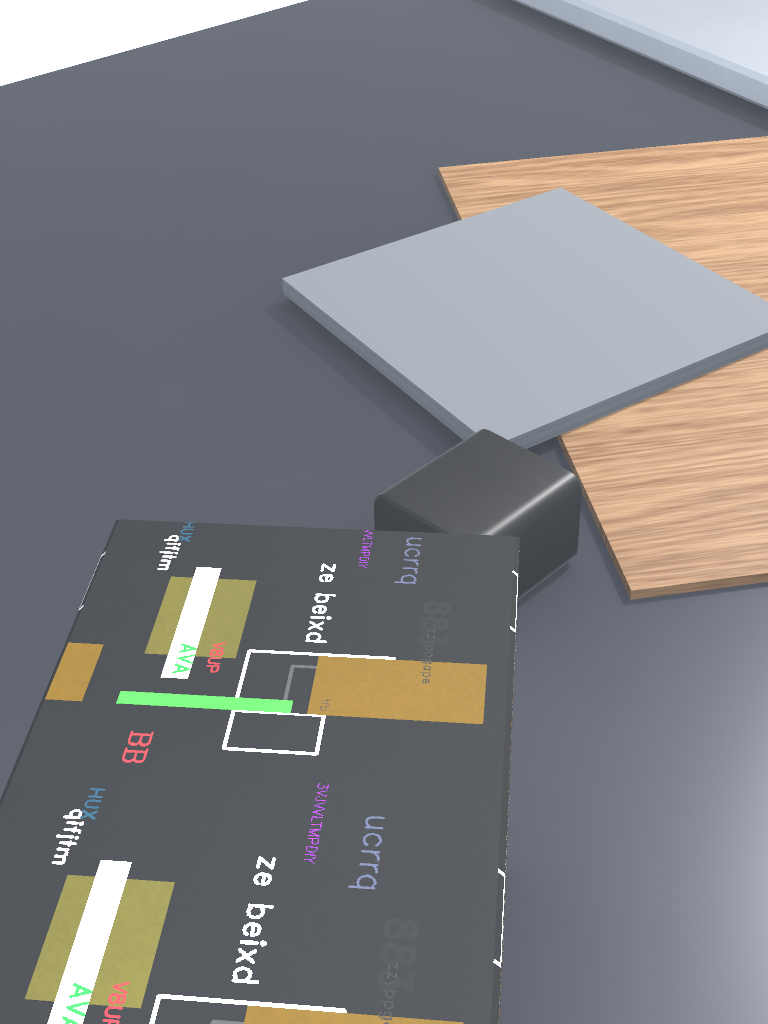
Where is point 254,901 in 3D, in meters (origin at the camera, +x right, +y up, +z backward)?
(-0.014, -0.044, -0.153)

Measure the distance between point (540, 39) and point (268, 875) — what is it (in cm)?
50.7

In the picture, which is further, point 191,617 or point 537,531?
point 537,531

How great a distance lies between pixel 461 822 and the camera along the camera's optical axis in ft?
0.527

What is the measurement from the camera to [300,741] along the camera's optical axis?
0.172m

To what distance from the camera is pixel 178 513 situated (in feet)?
1.104

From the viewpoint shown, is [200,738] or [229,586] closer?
[200,738]

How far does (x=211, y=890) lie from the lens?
0.154 m

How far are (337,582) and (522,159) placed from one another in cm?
32.7

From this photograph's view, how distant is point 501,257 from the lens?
1.375ft

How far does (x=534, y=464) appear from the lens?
0.306m

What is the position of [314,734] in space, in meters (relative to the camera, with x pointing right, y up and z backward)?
(-0.009, -0.028, -0.172)

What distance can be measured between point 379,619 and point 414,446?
0.559ft

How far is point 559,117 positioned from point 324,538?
1.194ft

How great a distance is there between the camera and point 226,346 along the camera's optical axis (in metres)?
0.398

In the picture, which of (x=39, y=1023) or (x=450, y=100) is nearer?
(x=39, y=1023)

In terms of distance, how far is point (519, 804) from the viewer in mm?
262
